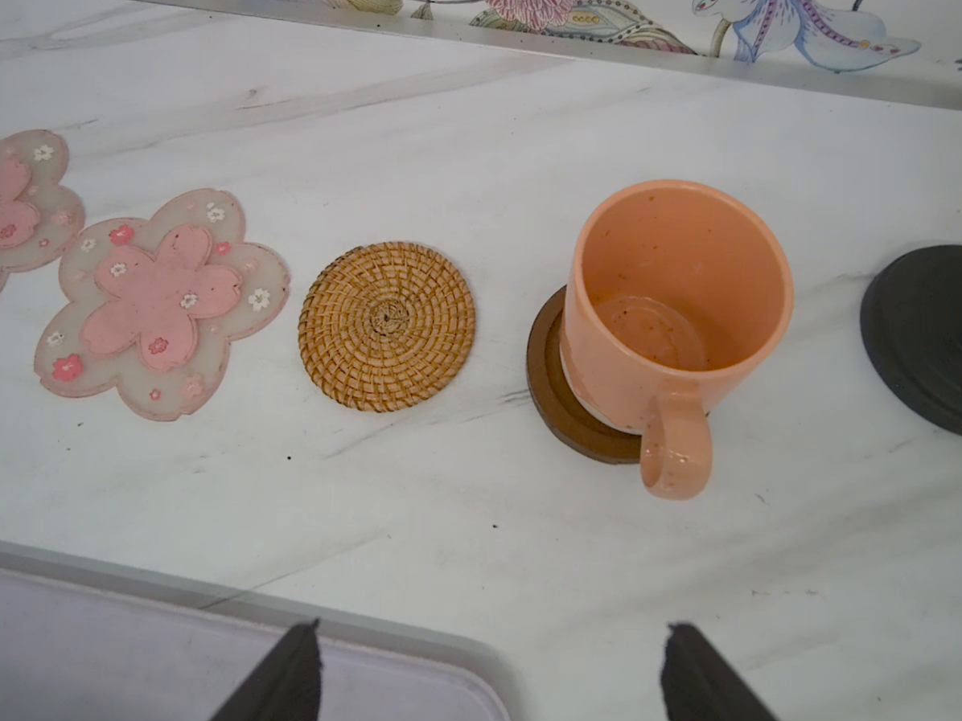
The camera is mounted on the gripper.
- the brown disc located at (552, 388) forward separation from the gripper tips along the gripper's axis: 202 millimeters
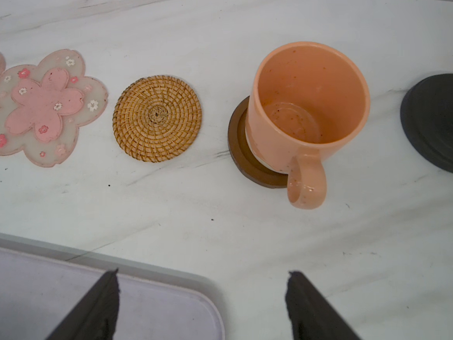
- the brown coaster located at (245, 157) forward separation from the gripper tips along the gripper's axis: 186 millimeters
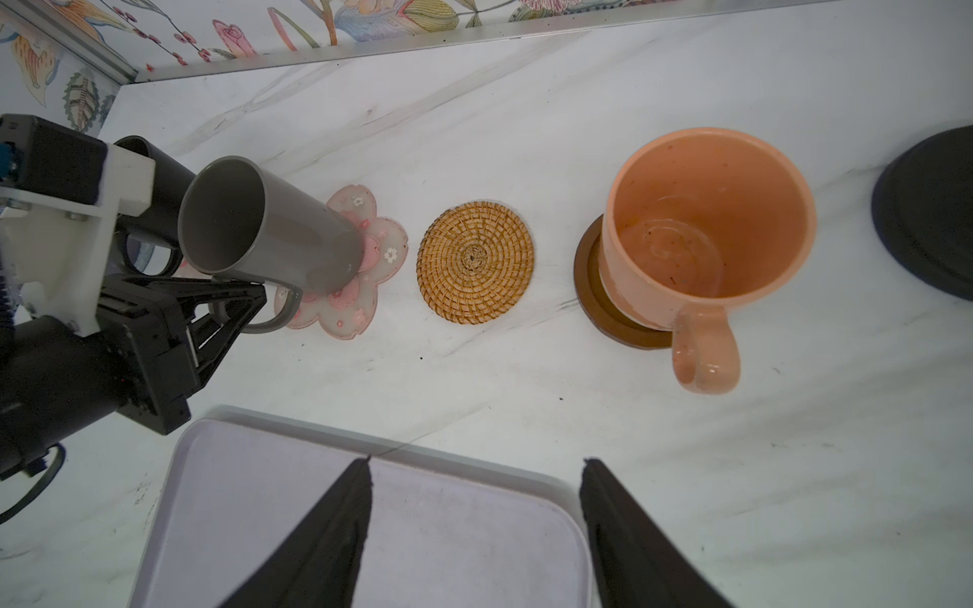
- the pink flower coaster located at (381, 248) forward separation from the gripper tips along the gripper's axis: 253 millimeters
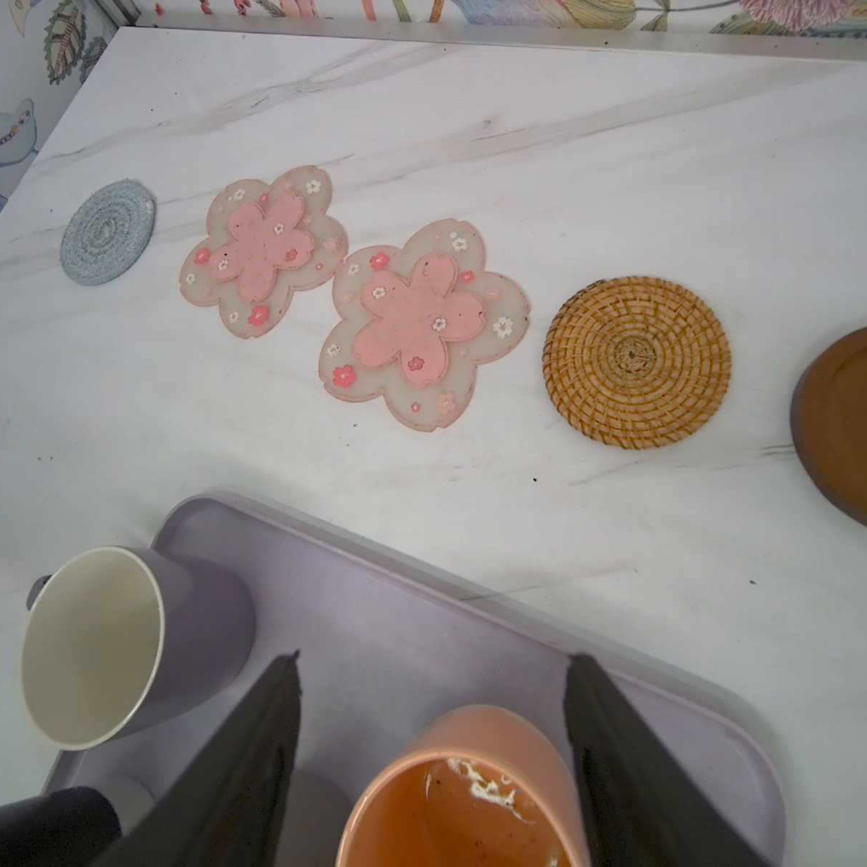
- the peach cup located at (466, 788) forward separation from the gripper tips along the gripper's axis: 80 millimeters
